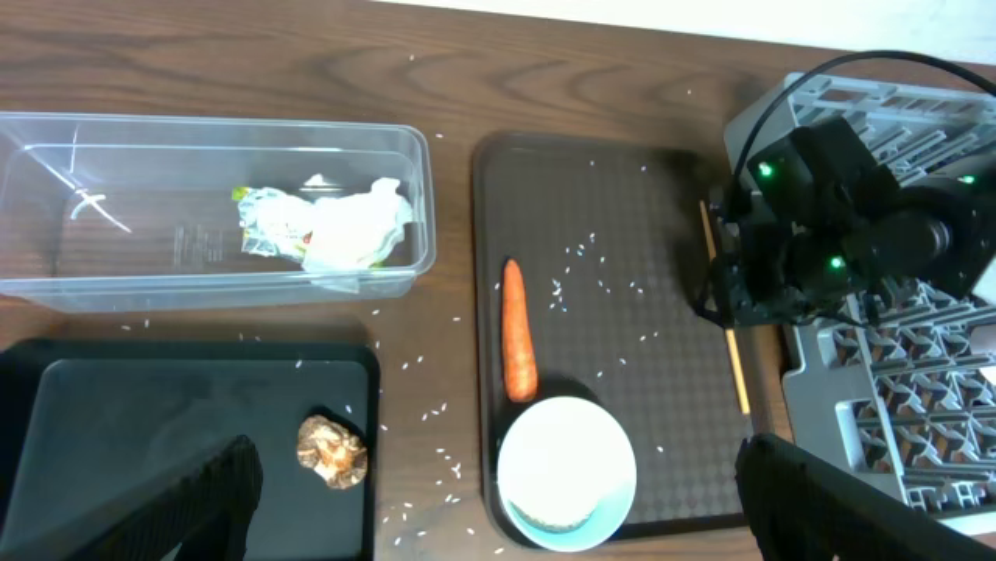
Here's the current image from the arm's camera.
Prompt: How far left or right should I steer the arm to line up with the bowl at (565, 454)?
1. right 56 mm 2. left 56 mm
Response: 1.

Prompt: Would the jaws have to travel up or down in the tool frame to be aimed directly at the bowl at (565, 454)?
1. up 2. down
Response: 2.

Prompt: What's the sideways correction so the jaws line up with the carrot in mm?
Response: Right 14 mm

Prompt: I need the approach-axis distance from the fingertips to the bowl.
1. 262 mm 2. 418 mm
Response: 1.

